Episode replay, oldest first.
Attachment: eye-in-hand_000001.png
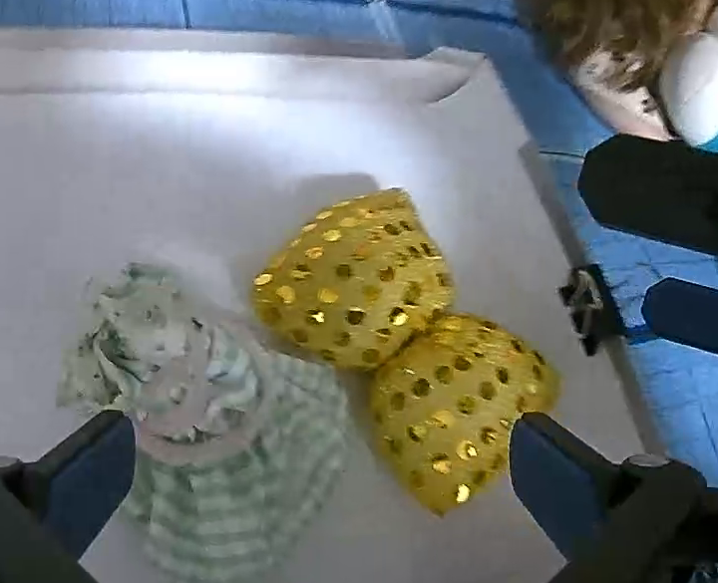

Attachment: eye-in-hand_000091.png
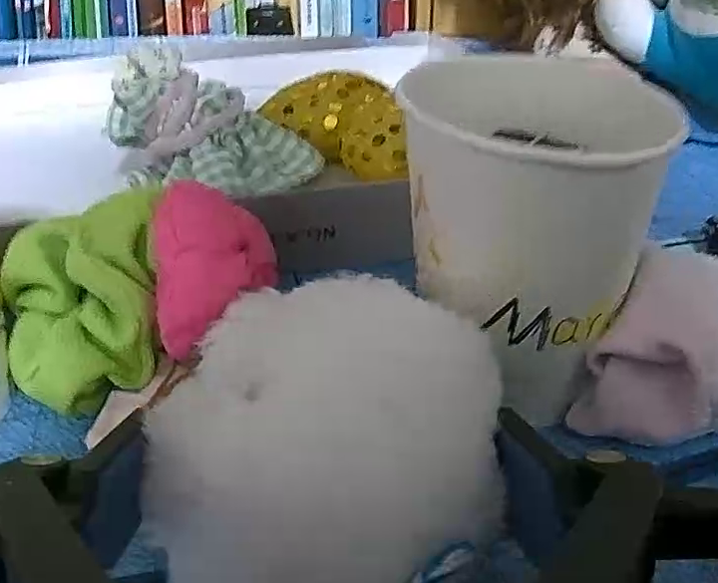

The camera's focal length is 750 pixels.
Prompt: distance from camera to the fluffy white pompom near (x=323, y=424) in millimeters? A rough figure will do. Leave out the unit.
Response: 129

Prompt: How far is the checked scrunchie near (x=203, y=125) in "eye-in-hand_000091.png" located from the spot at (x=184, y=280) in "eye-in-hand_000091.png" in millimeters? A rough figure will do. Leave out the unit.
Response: 126

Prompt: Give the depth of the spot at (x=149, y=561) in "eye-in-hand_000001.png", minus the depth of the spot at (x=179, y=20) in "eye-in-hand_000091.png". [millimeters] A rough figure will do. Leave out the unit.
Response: -390

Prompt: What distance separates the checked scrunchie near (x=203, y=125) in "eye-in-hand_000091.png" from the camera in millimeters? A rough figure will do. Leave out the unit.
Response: 292

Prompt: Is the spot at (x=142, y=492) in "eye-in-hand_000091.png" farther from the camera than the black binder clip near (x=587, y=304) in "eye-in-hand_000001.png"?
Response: nope

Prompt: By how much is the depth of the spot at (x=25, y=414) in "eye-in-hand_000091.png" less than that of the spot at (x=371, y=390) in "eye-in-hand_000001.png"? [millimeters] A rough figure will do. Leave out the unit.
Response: 43

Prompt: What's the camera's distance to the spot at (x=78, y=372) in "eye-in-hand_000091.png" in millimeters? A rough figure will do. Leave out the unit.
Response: 188

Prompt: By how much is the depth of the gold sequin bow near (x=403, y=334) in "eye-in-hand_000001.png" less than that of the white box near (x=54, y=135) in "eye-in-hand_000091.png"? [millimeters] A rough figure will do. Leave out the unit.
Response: 139

